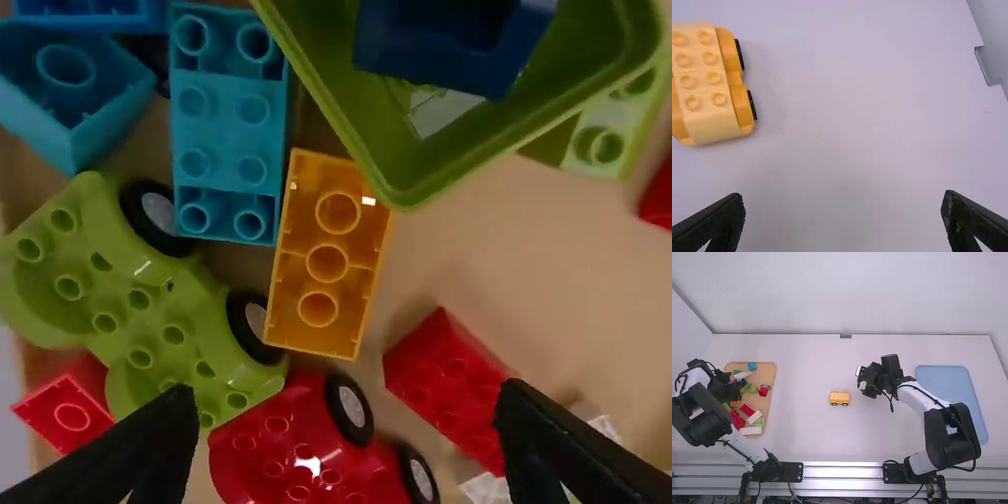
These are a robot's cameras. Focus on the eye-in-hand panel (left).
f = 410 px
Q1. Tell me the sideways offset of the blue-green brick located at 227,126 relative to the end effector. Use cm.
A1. Left by 3.3 centimetres.

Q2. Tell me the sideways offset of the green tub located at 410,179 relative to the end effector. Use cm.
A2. Right by 1.5 centimetres.

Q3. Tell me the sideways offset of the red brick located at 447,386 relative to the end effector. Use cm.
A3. Right by 3.7 centimetres.

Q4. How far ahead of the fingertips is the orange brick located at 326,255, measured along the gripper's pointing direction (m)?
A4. Around 0.049 metres.

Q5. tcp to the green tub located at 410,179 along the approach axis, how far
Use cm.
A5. Around 2.8 centimetres.

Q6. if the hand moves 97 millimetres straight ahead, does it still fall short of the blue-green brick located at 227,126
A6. No.

